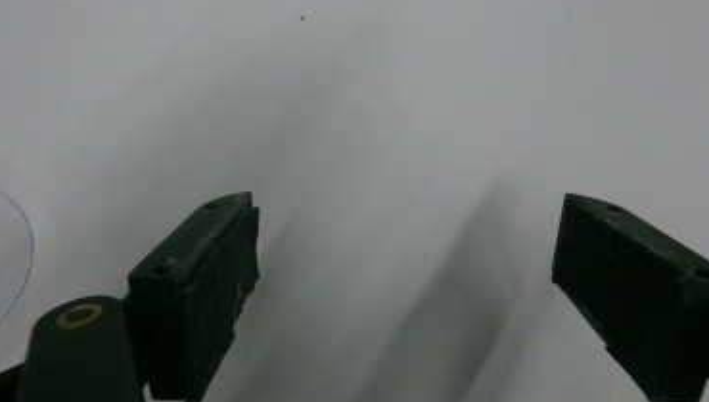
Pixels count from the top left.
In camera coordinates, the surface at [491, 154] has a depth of 5.2 inches.
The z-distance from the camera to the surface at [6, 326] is 4.3 inches.
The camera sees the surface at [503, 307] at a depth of 4.7 inches.
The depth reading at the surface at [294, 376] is 4.4 inches.
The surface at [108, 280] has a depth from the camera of 4.5 inches.
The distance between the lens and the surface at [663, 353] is 2.6 inches.
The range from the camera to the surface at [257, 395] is 4.3 inches.
